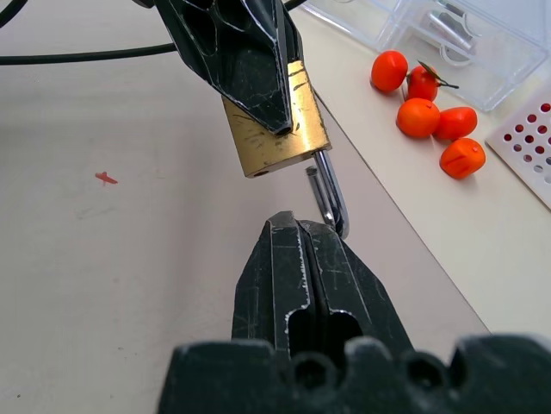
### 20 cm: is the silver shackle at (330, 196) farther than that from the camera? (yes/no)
No

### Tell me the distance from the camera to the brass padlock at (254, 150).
About 10.0 cm

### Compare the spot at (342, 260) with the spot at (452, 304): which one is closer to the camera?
The spot at (342, 260)

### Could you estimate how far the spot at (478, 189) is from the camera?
About 34.6 cm

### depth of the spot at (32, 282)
About 18.7 cm

